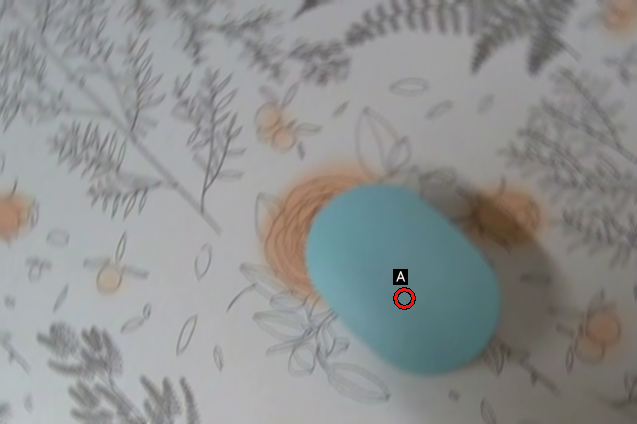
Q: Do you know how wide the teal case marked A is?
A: approximately 4.0 cm
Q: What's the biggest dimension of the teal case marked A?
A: approximately 5.9 cm
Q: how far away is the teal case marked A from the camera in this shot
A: approximately 14.6 cm
